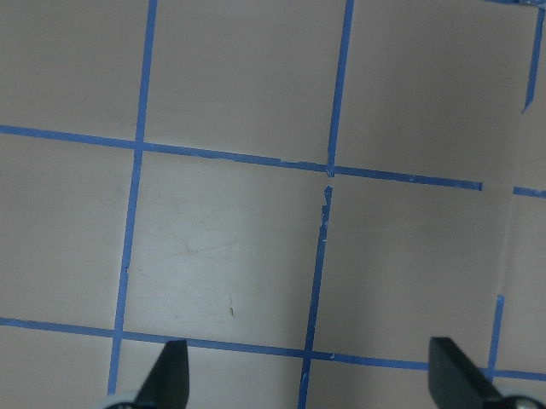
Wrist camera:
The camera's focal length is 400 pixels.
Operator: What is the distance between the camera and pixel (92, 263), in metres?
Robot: ~0.49 m
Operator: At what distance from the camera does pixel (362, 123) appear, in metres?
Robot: ~0.49 m
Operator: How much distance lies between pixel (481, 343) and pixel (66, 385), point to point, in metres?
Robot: ~0.53 m
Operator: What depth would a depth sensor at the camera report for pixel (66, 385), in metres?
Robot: ~0.49 m
